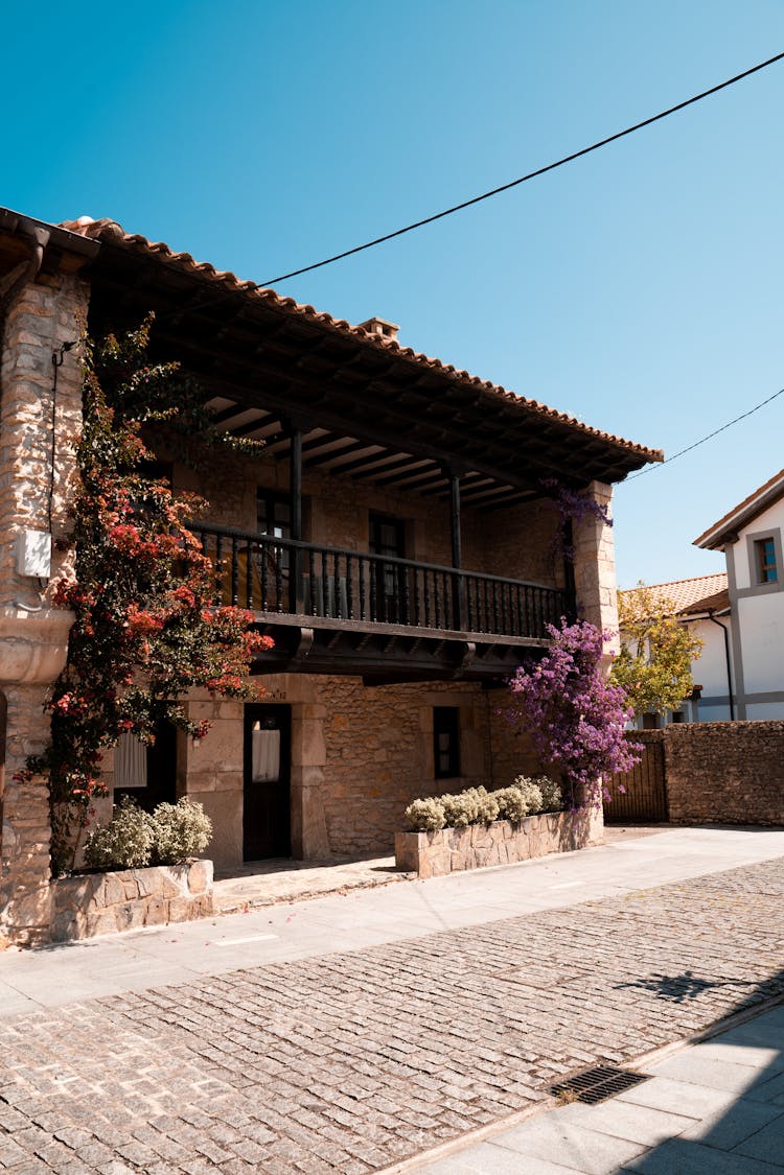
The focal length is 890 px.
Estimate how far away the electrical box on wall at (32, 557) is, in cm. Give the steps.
Endpoints: (34, 529), (34, 578)
Actual size ~ 38.4 cm
Size in the image = 578 - 529 = 49 px
Depth = focal length * actual size / size in the image = 890 * 38.4 / 49 = 697.5 cm
